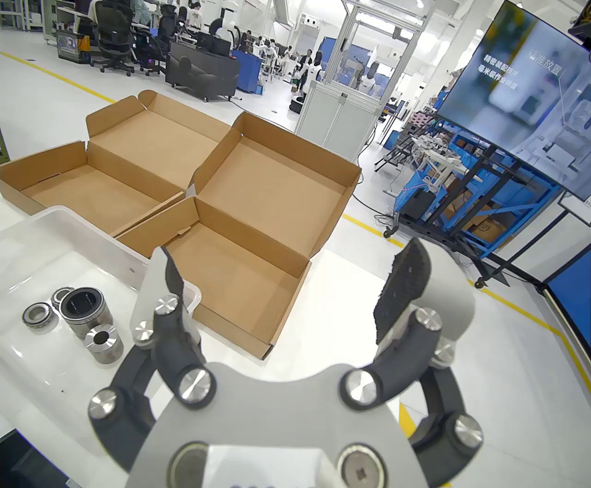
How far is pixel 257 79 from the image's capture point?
378.6cm

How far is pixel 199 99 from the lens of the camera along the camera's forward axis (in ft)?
9.35

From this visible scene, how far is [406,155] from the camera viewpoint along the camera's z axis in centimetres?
328.1

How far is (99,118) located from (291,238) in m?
0.59

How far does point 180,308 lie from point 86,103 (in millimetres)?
2750

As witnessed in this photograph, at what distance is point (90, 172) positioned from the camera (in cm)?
54.0

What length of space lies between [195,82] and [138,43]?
1095 millimetres

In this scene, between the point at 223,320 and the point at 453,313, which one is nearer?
the point at 453,313

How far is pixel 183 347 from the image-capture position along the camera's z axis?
7.2cm

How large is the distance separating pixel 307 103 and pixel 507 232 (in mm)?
2455

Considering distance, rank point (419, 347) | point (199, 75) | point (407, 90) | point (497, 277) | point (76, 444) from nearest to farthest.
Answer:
point (419, 347), point (76, 444), point (497, 277), point (199, 75), point (407, 90)

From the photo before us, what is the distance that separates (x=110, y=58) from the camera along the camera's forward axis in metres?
2.53

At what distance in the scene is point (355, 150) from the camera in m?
2.70

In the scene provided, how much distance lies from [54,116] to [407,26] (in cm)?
305.1

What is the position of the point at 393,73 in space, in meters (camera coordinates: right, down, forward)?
(1.088, -1.665, 2.175)

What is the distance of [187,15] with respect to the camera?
8.560 ft

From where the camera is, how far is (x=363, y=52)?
233.2cm

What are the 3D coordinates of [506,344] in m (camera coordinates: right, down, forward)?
(1.513, 0.763, 1.389)

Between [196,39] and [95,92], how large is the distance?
1409mm

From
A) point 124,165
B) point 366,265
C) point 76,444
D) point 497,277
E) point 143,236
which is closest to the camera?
point 76,444

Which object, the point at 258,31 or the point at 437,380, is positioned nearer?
the point at 437,380

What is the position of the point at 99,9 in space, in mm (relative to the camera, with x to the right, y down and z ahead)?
(-2075, -2484, 2110)

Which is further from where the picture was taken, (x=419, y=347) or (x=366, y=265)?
(x=366, y=265)
